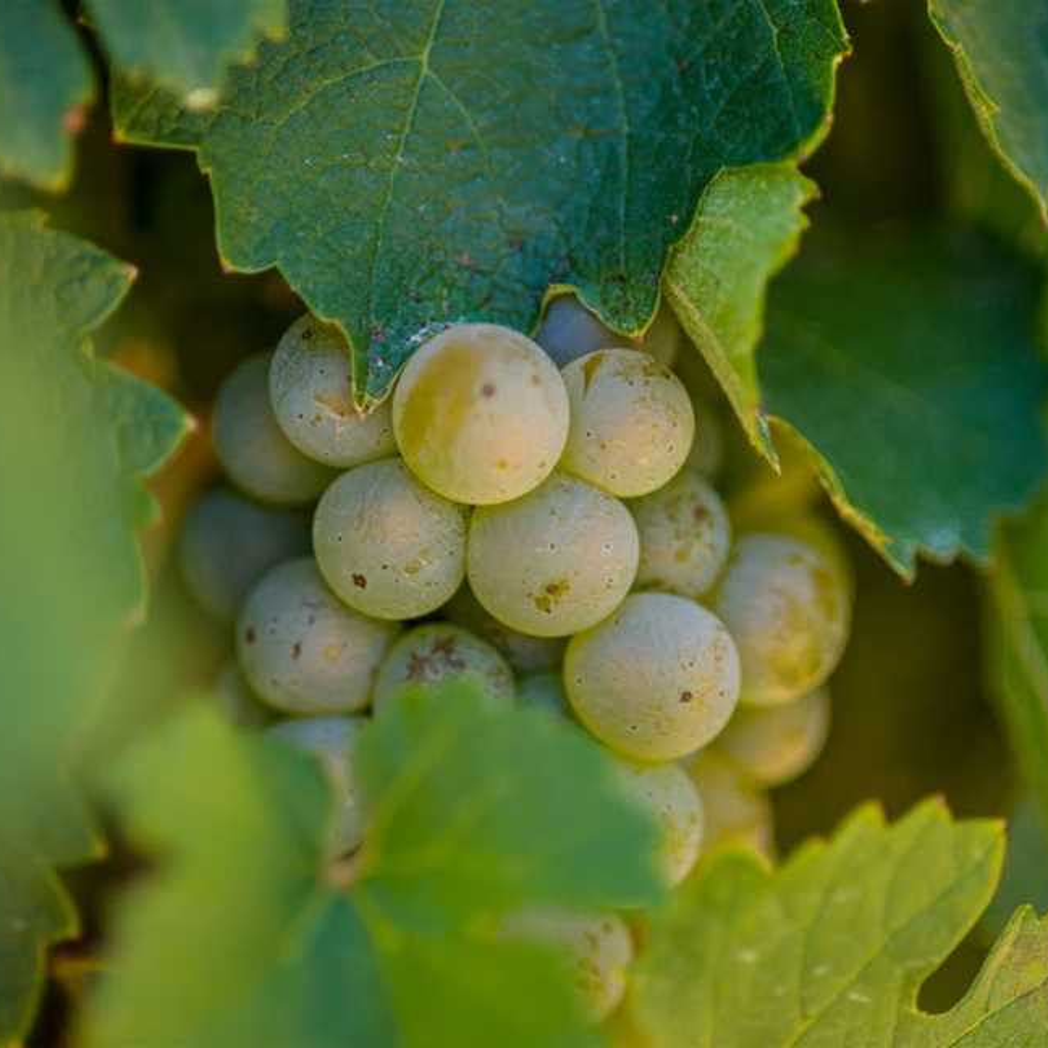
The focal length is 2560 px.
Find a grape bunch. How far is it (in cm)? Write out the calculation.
Location: (524, 574)
Edges: (214, 439), (825, 701)
Span in the image = sqrt((825 - 214)^2 + (701 - 439)^2) = 665 px
Actual span ≈ 5.8 cm
Distance from the camera = focal length * actual span / span in the image = 2560 * 5.8 / 665 = 22.3 cm
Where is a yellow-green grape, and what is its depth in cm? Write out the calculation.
Location: (481, 414)
Edges: (466, 324), (495, 502)
Span in the image = sqrt((495 - 466)^2 + (502 - 324)^2) = 180 px
Actual span ≈ 1.5 cm
Distance from the camera = focal length * actual span / span in the image = 2560 * 1.5 / 180 = 21.3 cm
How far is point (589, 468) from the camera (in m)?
0.218
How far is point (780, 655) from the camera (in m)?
0.234
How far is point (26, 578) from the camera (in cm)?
18.2
